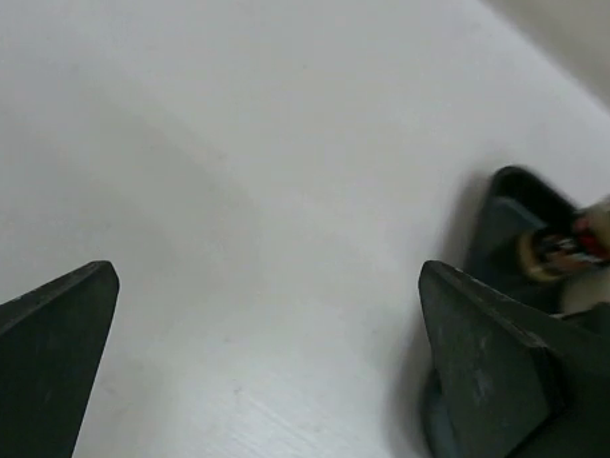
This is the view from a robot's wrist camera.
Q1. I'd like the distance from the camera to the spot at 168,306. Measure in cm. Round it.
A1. Around 26 cm.

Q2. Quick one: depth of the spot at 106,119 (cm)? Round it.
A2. I'd say 29 cm.

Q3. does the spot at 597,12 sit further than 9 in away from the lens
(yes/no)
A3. Yes

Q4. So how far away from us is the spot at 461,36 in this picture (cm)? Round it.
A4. About 46 cm.

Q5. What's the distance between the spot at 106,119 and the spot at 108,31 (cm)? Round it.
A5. About 6 cm, straight-line.

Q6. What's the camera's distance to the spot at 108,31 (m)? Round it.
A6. Roughly 0.31 m.

